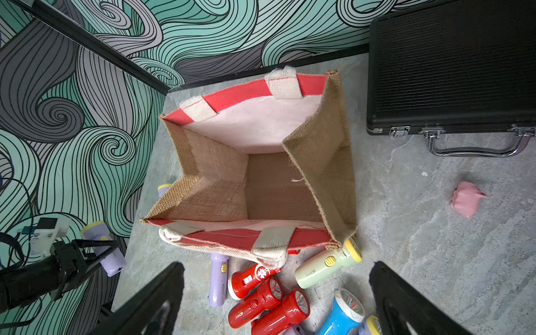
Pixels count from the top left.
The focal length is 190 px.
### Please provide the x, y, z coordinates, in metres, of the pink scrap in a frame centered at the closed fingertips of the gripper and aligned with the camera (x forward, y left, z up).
[0.179, -0.286, 0.011]

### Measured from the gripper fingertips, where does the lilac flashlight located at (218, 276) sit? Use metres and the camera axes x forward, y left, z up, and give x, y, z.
[0.330, 0.121, -0.183]

